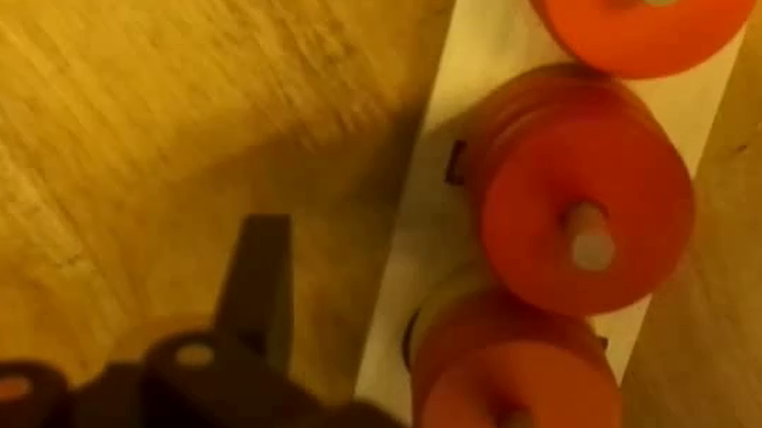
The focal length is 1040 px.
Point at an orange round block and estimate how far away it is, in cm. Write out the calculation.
Position in the image: (508, 363)
Edges: (414, 389), (617, 383)
Apparent size = sqrt((617 - 414)^2 + (389 - 383)^2) = 203 px
Actual size ≈ 3.5 cm
Depth = focal length * actual size / apparent size = 1040 * 3.5 / 203 = 17.9 cm
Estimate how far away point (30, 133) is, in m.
0.208
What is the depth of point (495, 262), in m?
0.169
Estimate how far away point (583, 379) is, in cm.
17.6
